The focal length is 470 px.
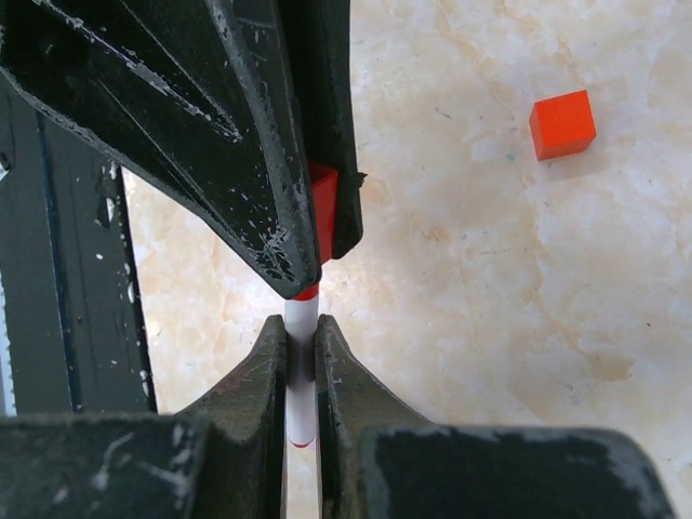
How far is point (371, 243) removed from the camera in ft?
0.939

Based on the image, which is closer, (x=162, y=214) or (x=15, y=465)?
(x=15, y=465)

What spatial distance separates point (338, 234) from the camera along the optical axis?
0.112 m

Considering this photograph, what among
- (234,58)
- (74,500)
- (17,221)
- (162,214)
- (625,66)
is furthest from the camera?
(17,221)

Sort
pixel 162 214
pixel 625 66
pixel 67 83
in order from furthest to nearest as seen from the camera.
pixel 162 214 > pixel 625 66 > pixel 67 83

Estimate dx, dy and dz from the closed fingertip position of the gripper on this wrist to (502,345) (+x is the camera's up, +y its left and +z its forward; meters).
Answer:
(-0.026, -0.099, 0.115)

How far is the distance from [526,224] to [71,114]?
233 millimetres

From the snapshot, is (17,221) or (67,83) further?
(17,221)

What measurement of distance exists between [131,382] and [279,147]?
11.45 inches

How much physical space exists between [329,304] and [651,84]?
213 mm

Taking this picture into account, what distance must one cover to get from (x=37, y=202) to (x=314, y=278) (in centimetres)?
34.0

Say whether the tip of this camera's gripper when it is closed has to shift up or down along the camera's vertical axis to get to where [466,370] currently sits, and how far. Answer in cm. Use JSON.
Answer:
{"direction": "down", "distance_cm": 4.1}

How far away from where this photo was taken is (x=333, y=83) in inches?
3.70

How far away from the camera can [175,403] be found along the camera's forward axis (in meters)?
0.309

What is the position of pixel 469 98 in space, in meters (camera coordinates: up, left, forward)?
(0.094, -0.072, 0.280)

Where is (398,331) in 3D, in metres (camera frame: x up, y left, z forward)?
(-0.042, -0.030, 0.278)

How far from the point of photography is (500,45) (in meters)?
0.278

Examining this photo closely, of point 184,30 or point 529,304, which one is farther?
point 529,304

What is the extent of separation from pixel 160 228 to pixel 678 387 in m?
0.321

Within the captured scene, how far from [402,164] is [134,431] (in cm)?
26.7

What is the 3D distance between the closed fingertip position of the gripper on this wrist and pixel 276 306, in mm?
153

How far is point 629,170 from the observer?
25.5 centimetres

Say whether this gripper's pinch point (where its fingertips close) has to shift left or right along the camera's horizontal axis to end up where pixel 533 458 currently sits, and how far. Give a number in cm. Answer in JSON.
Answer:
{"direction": "right", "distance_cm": 2.6}

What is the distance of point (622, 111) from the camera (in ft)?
0.850

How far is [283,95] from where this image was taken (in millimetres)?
82

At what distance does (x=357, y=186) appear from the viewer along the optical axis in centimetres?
10.8

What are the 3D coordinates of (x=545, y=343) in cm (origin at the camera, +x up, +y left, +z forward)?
(-4.5, -10.7, 25.8)
